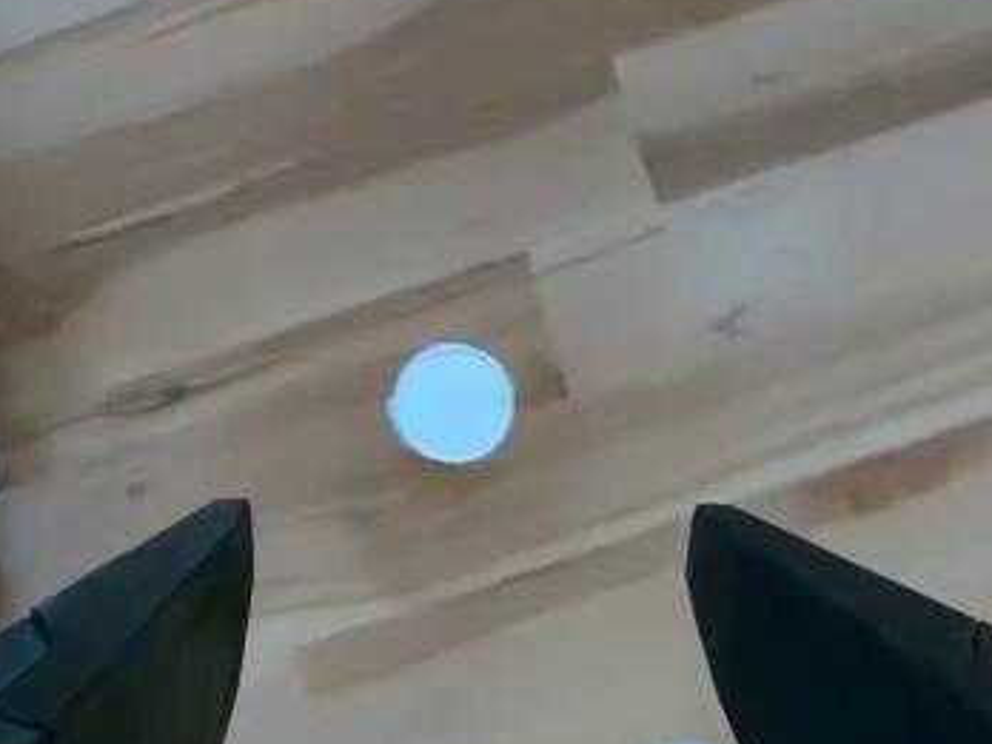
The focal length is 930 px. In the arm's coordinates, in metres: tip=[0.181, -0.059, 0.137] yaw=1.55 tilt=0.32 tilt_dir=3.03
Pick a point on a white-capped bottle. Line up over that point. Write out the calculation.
White-capped bottle: pixel (451, 403)
Spot straight below the gripper: (442, 461)
Offset right in the image ≈ 0.002 m
Offset up in the image ≈ 0.012 m
Image right, in the arm's axes = (cos(yaw), sin(yaw)) = (cos(1.55), sin(1.55)) = (0.021, 1.000)
Image up, in the arm's axes = (-sin(yaw), cos(yaw)) = (-1.000, 0.021)
Move = offset right × image right + offset up × image up = 0.002 × (0.021, 1.000) + 0.012 × (-1.000, 0.021) = (-0.012, 0.002) m
Goal = tip + move = (0.181, -0.059) + (-0.012, 0.002) = (0.169, -0.057) m
Length of the move = √((-0.012)² + 0.002²) = 0.012 m
Lined up before moving (within 0.02 m)? 0.012 < 0.02, so yes
